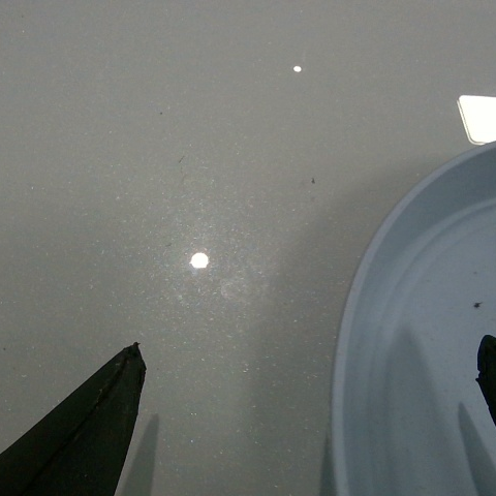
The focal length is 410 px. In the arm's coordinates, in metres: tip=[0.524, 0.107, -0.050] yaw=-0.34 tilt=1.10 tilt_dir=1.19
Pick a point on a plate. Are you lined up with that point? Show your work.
Plate: at (427, 311)
Spot straight below the gripper: (278, 376)
Gap right in the picture ≈ 0.048 m
Gap up in the picture ≈ 0.020 m
Picture right, in the arm's axes = (cos(yaw), sin(yaw)) = (cos(-0.34), sin(-0.34)) = (0.943, -0.333)
Picture up, in the arm's axes = (-sin(yaw), cos(yaw)) = (0.333, 0.943)
Move = gap right × picture right + gap up × picture up = 0.048 × (0.943, -0.333) + 0.020 × (0.333, 0.943) = (0.052, 0.003) m
New position = tip + move = (0.524, 0.107) + (0.052, 0.003) = (0.576, 0.110) m
Length of the move = √(0.052² + 0.003²) = 0.052 m
Lined up (within 0.02 m)? 0.052 ≥ 0.02, so no
